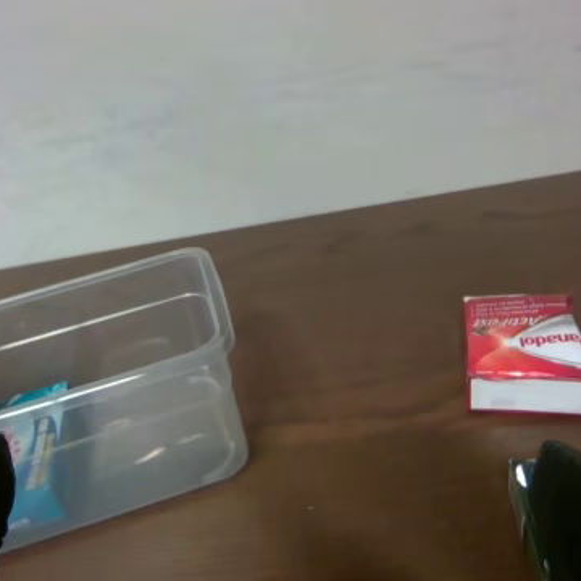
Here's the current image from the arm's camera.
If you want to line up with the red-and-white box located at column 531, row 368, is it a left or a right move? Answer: Right.
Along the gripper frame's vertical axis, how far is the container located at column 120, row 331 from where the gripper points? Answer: 0.114 m down.
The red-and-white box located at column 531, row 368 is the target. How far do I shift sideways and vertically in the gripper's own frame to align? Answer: 0.146 m to the right / 0.092 m down.
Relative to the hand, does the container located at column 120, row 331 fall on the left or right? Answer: Left.
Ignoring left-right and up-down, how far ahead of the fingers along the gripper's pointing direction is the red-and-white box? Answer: 0.178 m.
